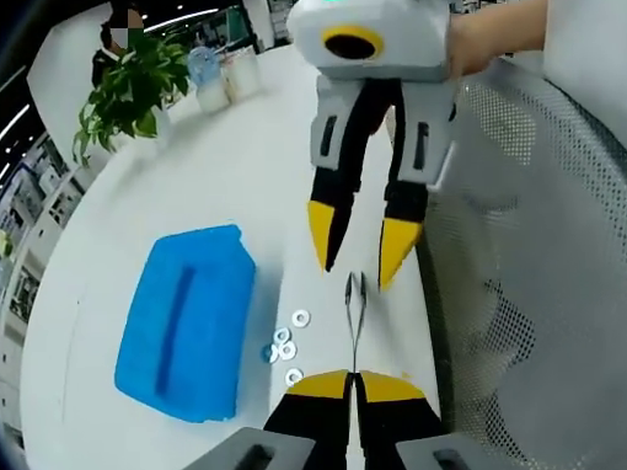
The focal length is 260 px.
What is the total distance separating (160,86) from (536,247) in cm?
75.8

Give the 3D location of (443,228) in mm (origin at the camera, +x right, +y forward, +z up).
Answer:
(132, 243, 8)

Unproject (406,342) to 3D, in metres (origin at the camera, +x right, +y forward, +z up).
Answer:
(0.068, 0.175, -0.082)

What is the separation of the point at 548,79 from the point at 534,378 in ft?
0.729

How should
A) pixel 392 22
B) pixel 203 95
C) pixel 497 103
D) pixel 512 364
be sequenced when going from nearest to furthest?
pixel 392 22 < pixel 512 364 < pixel 497 103 < pixel 203 95

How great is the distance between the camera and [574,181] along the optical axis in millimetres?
105

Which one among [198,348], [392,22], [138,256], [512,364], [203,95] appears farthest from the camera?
[203,95]

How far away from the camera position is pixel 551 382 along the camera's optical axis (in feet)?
0.299

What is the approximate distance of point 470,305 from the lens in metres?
0.191

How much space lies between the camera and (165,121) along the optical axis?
23.00 inches

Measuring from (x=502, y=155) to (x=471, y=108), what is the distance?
0.210 feet

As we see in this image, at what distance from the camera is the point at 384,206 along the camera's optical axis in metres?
0.265

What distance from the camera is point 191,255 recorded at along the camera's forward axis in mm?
268

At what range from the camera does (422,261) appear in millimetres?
245

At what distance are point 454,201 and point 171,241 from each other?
305 millimetres

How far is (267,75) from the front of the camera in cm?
79.1

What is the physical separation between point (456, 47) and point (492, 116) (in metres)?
0.105

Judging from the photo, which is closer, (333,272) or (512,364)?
(512,364)

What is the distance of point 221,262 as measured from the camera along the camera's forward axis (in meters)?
0.267

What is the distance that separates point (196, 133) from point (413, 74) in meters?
0.629

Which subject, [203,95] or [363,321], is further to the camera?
[203,95]

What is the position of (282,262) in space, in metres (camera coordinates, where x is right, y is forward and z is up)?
(-0.031, 0.256, -0.027)

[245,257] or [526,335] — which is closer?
[526,335]
